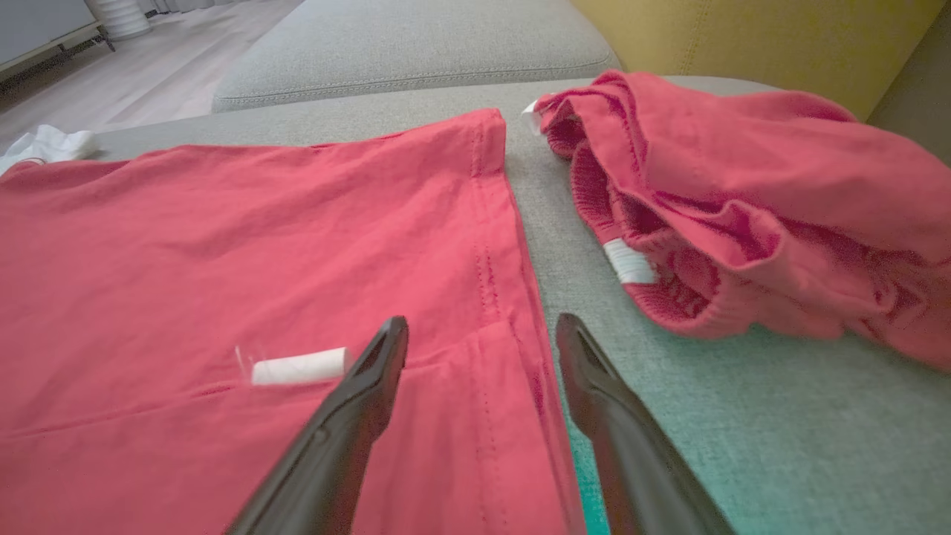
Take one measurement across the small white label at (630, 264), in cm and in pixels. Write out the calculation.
Actual size: about 2.0 cm
Opposite edges: (616, 238), (641, 283)
Apparent size = sqrt((641 - 616)^2 + (283 - 238)^2) = 51 px
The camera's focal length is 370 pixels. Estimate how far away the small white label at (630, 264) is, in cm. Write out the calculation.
Depth = focal length * actual size / apparent size = 370 * 2.0 / 51 = 14.5 cm
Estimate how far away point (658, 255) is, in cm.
12.0
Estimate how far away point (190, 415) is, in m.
0.10
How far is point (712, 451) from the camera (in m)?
0.10
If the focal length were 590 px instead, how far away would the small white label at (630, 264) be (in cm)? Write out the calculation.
Depth = focal length * actual size / apparent size = 590 * 2.0 / 51 = 23.1 cm
